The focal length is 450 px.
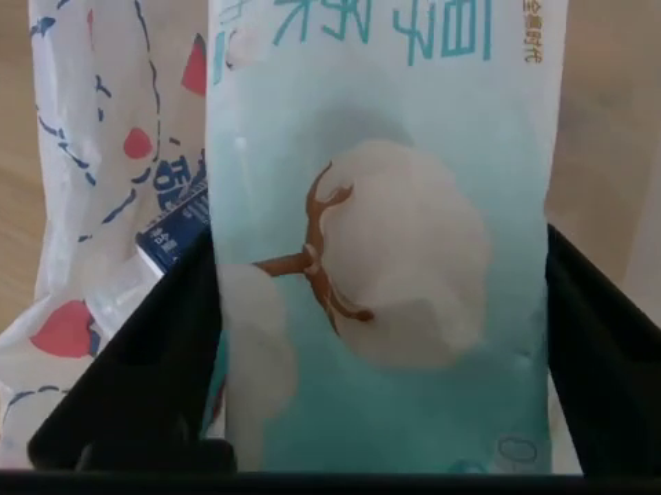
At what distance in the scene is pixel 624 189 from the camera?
0.515ft

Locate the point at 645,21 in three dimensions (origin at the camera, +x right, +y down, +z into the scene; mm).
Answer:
(105, -75, 145)

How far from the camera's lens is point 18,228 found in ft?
0.738

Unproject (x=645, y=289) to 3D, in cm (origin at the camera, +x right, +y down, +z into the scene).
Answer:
(10.4, 1.4, 14.4)

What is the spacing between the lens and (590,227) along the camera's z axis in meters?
0.160

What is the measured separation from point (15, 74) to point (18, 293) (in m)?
0.152

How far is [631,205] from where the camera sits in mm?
154

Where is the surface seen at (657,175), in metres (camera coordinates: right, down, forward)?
(0.112, -0.025, 0.150)

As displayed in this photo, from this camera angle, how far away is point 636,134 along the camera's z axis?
0.155 m

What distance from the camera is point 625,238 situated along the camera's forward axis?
0.152m

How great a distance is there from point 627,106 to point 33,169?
0.276 metres

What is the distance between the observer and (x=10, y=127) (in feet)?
0.846

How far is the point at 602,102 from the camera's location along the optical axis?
0.162m

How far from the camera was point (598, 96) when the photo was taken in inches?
6.40
